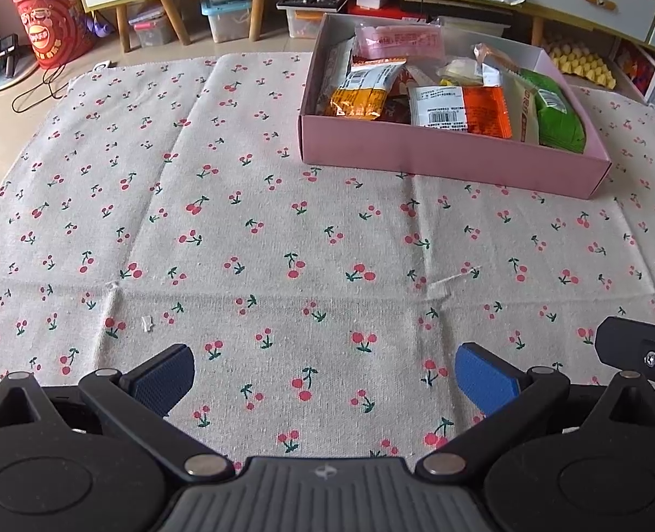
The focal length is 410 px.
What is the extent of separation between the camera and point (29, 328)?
0.221 metres

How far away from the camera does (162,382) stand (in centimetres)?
10.9

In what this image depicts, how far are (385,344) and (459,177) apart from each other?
15.0 centimetres

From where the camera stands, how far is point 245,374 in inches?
8.37

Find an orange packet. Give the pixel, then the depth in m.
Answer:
[359, 92], 0.277 m

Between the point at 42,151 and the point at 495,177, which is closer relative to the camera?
the point at 495,177

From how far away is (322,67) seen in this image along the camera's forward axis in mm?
329

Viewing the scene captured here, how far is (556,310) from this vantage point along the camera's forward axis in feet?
0.773

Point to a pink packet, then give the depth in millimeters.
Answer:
(397, 41), 339 millimeters

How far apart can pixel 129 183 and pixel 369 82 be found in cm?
20.3

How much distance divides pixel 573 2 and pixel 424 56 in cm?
93.1

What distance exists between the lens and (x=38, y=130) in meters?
0.340

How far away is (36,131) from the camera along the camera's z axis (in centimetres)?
33.9

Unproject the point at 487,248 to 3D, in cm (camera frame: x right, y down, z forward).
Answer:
(11.0, -1.1, 26.3)

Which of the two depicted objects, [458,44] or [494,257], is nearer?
[494,257]

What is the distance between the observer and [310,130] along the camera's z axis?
27.0 centimetres

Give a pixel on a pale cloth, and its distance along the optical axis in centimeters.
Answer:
(272,231), 26.5 centimeters

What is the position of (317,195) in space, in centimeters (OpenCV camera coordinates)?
(-0.7, -4.9, 28.1)

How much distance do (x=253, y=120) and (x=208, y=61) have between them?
13.7cm

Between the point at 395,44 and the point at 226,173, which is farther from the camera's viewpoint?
the point at 395,44
